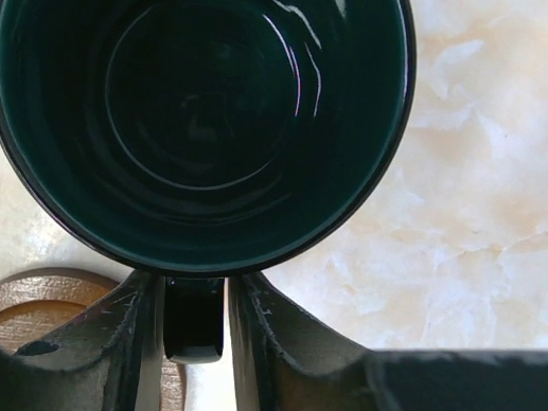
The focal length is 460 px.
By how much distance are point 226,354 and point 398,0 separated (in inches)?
6.14

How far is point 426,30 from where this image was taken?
0.624ft

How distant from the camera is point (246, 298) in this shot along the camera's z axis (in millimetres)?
103

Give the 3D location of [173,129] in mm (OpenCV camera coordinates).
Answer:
(-33, -25, 147)

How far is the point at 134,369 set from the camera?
0.257ft

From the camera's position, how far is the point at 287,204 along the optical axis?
12.3 centimetres

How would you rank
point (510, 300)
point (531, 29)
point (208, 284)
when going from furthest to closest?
point (510, 300), point (531, 29), point (208, 284)

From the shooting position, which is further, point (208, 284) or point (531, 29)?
point (531, 29)

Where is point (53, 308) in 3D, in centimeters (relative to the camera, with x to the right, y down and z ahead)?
(-9.2, 4.3, 18.0)

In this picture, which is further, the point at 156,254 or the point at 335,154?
the point at 335,154

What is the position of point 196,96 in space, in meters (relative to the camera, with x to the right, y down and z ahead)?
(-0.026, -0.035, 0.147)

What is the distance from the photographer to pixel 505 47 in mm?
196

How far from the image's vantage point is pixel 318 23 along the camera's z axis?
0.13 meters

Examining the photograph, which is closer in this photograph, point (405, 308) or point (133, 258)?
point (133, 258)

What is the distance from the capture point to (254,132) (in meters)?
0.15

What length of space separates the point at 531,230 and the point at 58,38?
200 mm

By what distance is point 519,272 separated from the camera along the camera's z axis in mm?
215

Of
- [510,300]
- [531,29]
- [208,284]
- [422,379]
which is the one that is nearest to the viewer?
[422,379]

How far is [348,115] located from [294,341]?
0.06m

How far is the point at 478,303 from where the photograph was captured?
0.21 m

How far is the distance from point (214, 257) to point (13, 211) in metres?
0.12

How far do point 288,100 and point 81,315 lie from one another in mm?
91

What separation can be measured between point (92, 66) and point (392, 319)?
162 mm
